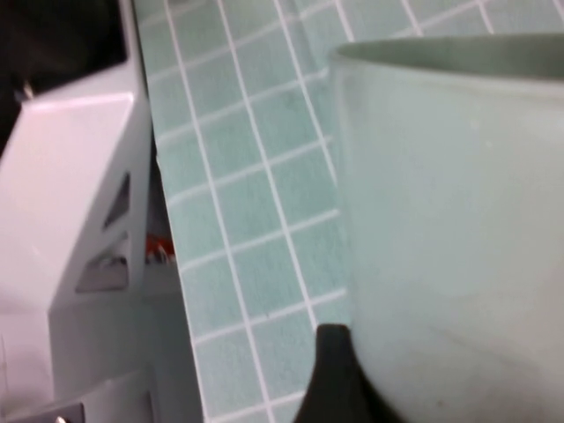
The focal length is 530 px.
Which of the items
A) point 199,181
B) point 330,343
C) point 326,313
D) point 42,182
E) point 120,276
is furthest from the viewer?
point 120,276

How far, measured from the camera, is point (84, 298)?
478 millimetres

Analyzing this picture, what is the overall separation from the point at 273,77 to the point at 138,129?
113 millimetres

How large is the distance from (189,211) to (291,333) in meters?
0.11

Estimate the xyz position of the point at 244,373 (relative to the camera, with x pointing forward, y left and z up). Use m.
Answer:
(0.310, 0.018, -0.090)

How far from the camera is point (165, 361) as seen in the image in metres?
0.55

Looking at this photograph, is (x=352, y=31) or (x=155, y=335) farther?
(x=155, y=335)

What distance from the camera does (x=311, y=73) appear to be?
1.147 feet

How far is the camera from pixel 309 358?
98 millimetres

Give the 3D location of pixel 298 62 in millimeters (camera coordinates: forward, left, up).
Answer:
(355, -16, 104)

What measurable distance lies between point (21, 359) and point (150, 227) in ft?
0.49

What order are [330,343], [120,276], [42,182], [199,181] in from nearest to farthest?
1. [330,343]
2. [199,181]
3. [42,182]
4. [120,276]

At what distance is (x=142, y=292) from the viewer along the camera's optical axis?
558mm

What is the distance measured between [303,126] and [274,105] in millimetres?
27

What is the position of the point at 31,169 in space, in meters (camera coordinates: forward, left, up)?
(0.414, 0.188, 0.038)

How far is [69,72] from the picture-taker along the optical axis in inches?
15.66

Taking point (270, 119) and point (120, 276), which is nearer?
point (270, 119)

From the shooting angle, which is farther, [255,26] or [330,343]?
[255,26]

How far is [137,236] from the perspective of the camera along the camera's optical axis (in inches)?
19.20

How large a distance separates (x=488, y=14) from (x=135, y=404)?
0.39 metres

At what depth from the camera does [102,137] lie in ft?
1.30

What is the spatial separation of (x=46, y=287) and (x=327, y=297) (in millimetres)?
255

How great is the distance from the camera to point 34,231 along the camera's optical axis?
425 millimetres
